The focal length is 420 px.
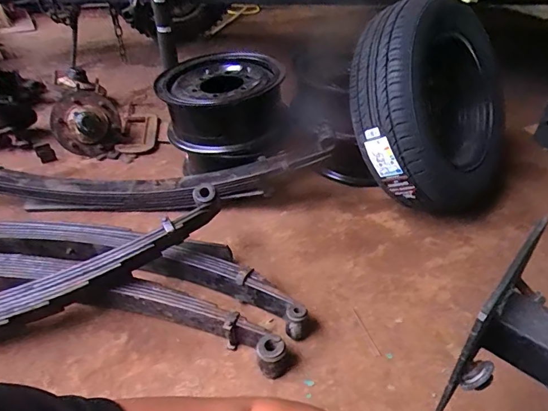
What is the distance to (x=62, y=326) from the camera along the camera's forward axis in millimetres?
1031

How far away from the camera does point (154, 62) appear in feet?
7.008

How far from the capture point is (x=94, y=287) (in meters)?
0.989

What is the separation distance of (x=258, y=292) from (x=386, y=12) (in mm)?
810

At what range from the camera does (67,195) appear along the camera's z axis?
1.314 m

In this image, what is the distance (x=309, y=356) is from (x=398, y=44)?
0.789 metres

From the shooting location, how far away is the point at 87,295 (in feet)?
3.269

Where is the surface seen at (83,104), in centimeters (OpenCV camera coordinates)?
(-66.8, -35.6, 150.7)

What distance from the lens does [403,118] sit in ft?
3.327

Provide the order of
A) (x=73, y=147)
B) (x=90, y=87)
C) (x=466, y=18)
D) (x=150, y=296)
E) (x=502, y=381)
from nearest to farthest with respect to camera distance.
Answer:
(x=502, y=381) → (x=150, y=296) → (x=466, y=18) → (x=73, y=147) → (x=90, y=87)

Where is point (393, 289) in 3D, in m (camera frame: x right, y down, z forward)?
(0.326, 0.228, 1.119)

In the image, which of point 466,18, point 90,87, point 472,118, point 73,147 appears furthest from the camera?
point 90,87

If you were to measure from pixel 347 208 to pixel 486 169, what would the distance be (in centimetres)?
45.3

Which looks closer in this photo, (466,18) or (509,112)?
(466,18)

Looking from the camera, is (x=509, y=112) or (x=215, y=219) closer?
(x=215, y=219)

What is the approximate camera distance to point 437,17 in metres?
1.080

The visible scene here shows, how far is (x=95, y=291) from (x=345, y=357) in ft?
1.977

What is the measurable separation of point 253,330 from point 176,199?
0.548 meters

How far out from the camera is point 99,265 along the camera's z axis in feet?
3.183

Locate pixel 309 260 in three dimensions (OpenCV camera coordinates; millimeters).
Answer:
(101, 158, 1191)

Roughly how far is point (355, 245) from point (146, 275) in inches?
23.36

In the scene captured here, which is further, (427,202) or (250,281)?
(427,202)

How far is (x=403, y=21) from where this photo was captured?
1.067 m
